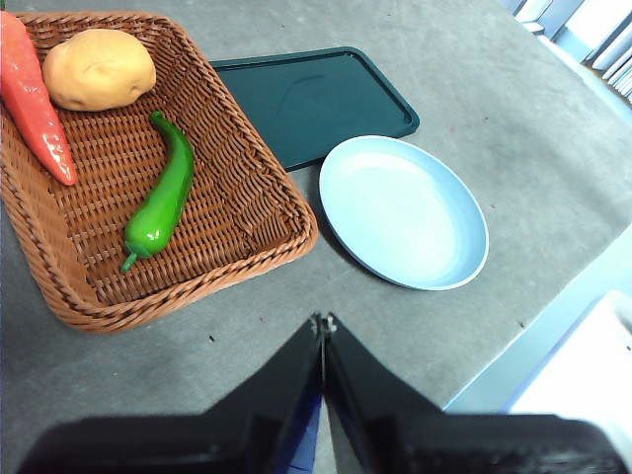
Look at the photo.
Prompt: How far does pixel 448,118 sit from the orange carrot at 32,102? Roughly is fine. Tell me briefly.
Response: Roughly 20 inches in a straight line.

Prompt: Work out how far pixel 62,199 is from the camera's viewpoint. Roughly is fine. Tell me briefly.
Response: Around 14 inches.

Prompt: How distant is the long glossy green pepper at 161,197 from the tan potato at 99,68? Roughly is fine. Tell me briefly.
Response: Approximately 5 inches.

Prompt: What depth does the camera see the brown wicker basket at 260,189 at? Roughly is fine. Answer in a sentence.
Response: Its depth is about 15 inches.

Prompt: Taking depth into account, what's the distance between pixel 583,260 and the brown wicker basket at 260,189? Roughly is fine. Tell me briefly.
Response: Roughly 17 inches.

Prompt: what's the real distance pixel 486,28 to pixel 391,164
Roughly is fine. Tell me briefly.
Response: Roughly 20 inches.

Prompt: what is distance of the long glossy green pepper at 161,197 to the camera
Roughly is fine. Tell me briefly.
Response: Estimated at 14 inches.

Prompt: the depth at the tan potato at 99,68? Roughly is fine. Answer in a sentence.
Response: The depth is 15 inches.

